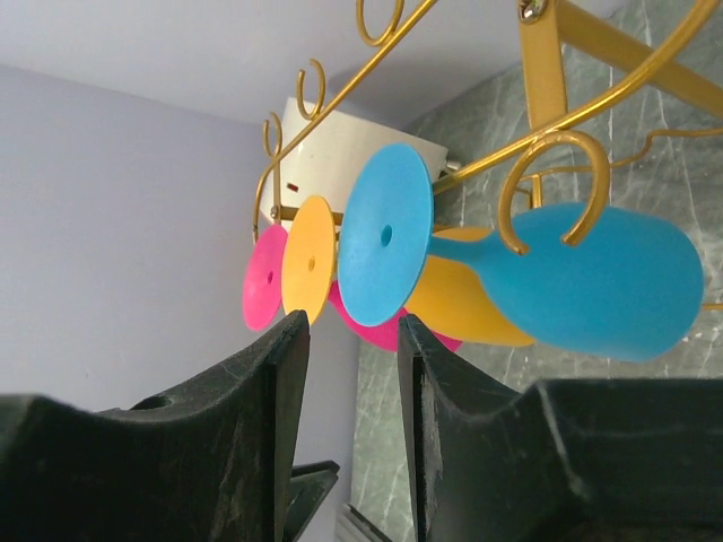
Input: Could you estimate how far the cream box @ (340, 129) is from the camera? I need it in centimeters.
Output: about 53.9 centimeters
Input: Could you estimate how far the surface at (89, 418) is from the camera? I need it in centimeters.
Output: about 4.0 centimeters
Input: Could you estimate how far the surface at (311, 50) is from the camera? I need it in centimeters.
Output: about 59.3 centimeters
